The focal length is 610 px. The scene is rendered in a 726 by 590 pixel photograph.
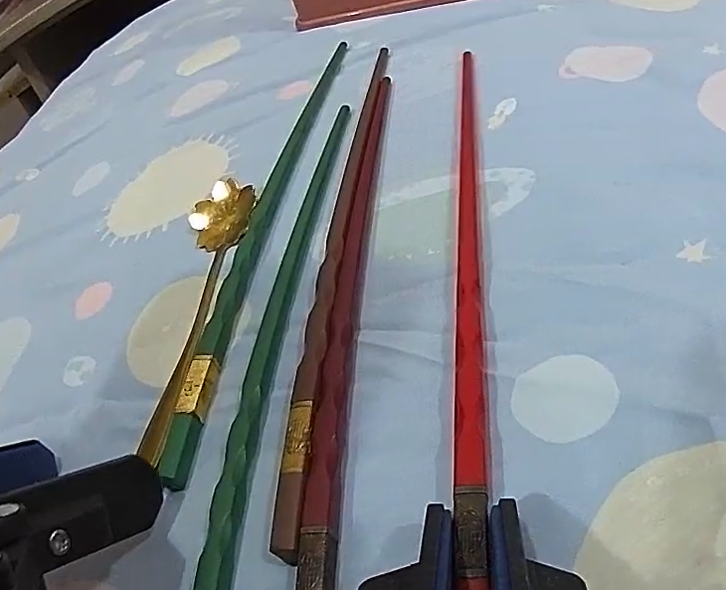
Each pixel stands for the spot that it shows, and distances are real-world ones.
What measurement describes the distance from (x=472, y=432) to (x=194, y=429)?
7.8cm

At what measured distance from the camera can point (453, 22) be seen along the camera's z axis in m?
0.30

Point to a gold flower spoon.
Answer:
(219, 212)

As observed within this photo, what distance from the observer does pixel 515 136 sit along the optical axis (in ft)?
0.69

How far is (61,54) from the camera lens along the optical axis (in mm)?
678

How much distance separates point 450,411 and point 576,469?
0.110 feet

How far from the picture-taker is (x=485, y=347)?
15.2 cm

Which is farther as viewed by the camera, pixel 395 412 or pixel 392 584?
pixel 395 412

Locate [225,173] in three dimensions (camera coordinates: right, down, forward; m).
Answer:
(-0.059, -0.052, 0.256)

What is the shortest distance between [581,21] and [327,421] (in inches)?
8.90

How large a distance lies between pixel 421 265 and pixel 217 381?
68mm

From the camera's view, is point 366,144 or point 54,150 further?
point 54,150

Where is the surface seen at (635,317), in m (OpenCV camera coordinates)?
(0.067, 0.005, 0.143)

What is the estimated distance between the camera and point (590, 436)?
126 mm

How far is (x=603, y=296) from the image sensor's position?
15.1 centimetres

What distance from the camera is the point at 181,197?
256mm

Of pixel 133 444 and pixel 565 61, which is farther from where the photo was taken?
pixel 565 61

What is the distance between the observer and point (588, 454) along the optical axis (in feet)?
0.41

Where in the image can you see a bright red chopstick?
(469, 261)
